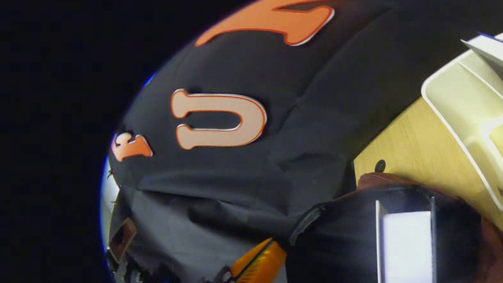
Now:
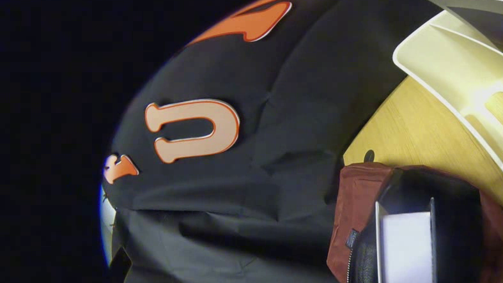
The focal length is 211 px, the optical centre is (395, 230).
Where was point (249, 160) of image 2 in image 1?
[267, 156]
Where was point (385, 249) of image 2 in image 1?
moved
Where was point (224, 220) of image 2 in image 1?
[234, 210]
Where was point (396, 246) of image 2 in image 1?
moved
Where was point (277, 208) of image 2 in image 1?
[287, 204]
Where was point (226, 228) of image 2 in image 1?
[237, 218]
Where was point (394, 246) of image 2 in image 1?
moved
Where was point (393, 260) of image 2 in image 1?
moved
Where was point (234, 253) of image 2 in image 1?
[241, 243]
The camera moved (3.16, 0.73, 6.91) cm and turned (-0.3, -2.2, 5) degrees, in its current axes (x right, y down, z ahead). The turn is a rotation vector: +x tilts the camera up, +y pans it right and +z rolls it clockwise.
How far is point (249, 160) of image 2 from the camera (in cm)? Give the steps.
In image 1: (267, 156)
Lens distortion: too large to triangulate
Estimated depth ~ 49.3 cm
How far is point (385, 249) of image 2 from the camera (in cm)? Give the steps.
In image 1: it moved, so can't triangulate
Estimated depth ~ 12.5 cm
